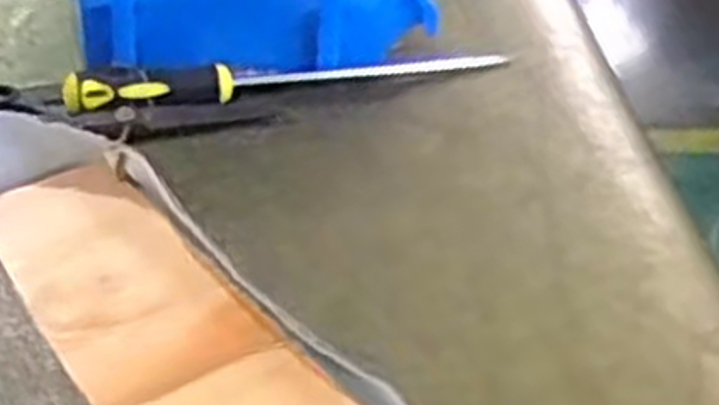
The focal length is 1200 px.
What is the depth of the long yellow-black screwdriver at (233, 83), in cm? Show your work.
Edge pixels: (61, 91), (503, 66)
Physical size parallel to the image plane ≈ 28.7 cm
Apparent size = sqrt((503 - 61)^2 + (91 - 66)^2) = 443 px
Depth = focal length * physical size / apparent size = 1200 * 28.7 / 443 = 77.7 cm
